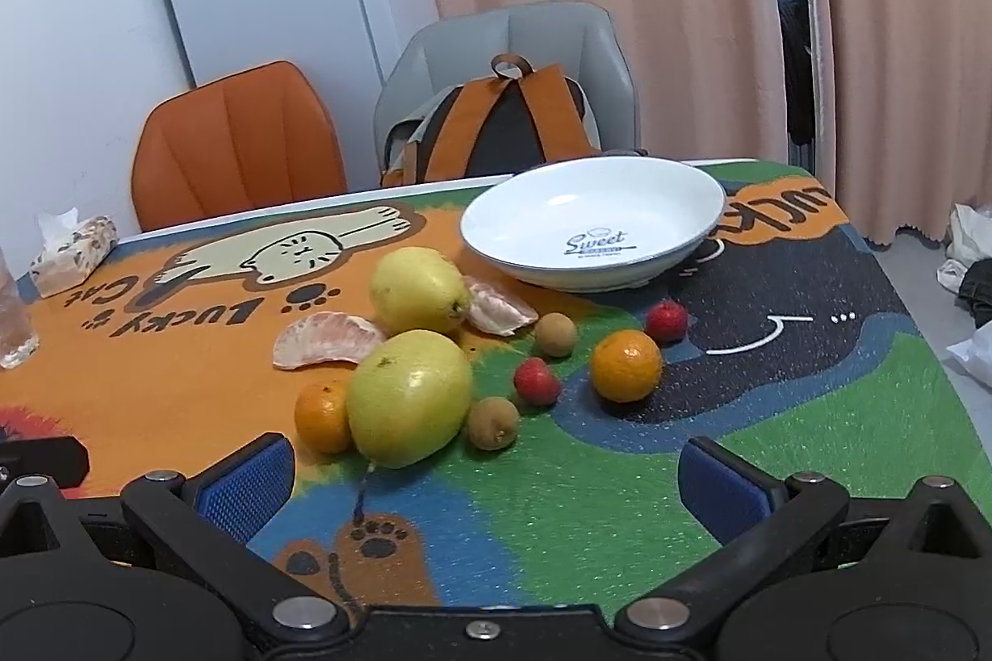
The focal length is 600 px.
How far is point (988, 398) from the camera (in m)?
1.024
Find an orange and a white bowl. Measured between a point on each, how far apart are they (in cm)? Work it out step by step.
Orange: pixel (625, 361), depth ≈ 30.0 cm
White bowl: pixel (607, 223), depth ≈ 49.3 cm
Difference in the image plane ≈ 9.8 cm
Depth difference = 49.3 - 30.0 = 19.3 cm
Total distance = sqrt(difference in the image plane^2 + depth difference^2) = sqrt(9.8^2 + 19.3^2) = 21.6 cm
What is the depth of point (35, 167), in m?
0.881
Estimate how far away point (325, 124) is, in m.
1.175
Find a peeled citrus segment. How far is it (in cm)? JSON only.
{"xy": [324, 335], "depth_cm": 40.9}
